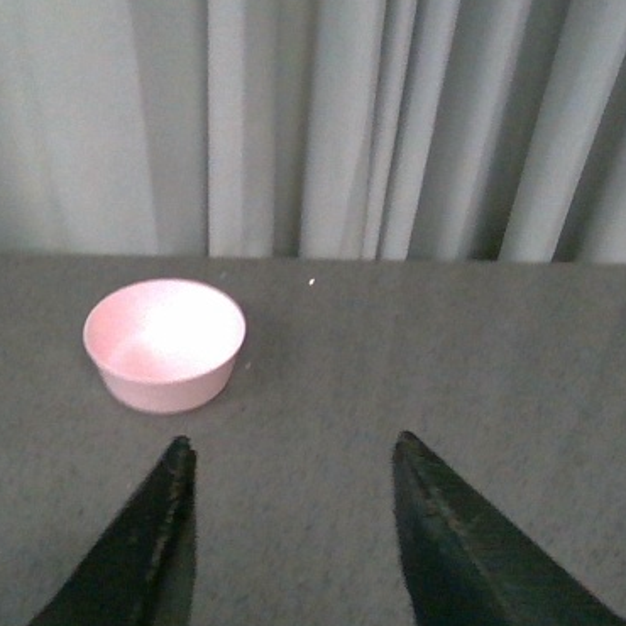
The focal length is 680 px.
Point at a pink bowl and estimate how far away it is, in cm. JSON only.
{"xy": [163, 339], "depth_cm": 56.0}
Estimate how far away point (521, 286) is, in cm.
64.8
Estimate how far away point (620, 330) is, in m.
0.591
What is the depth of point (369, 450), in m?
0.471
